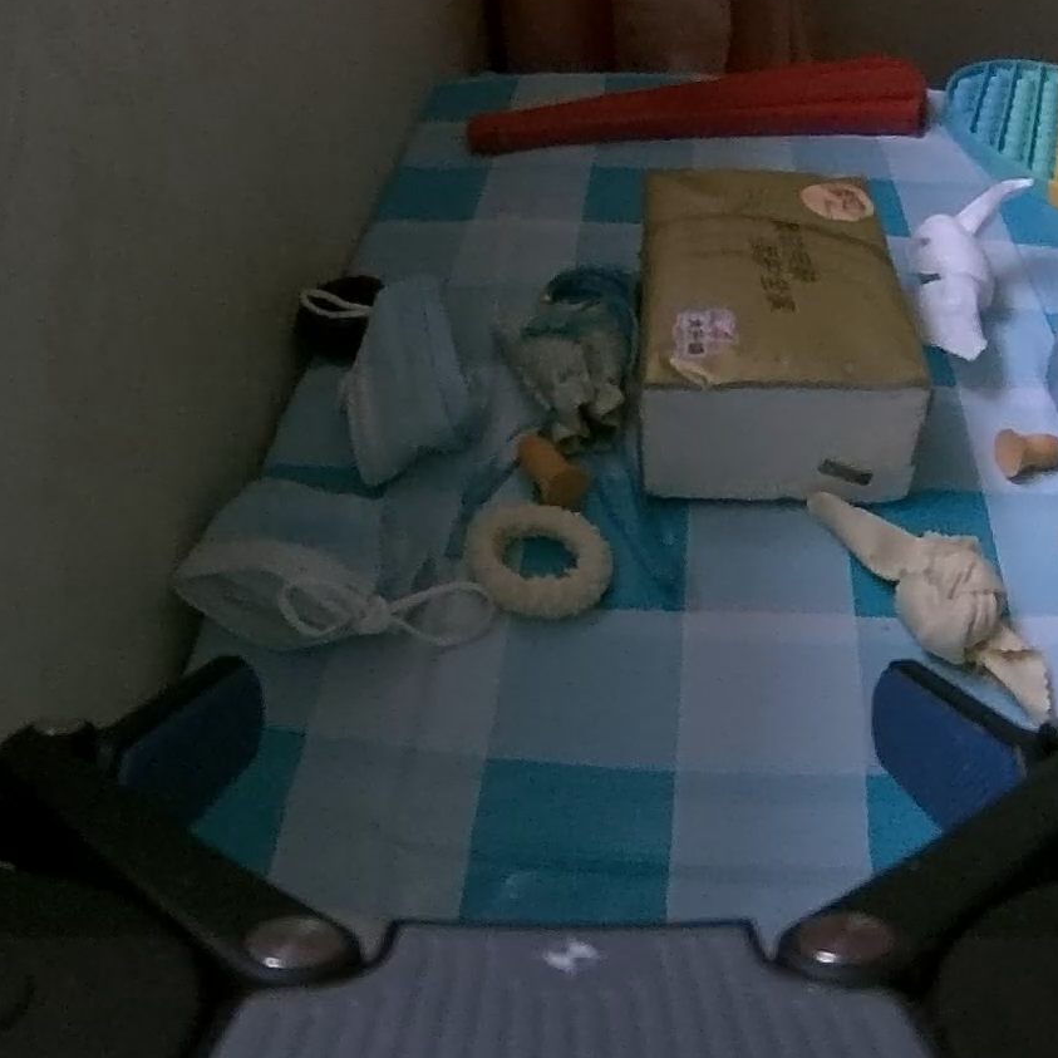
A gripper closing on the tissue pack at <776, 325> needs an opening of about 9 cm.
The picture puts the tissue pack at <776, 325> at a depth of 29 cm.
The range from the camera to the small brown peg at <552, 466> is 32 cm.
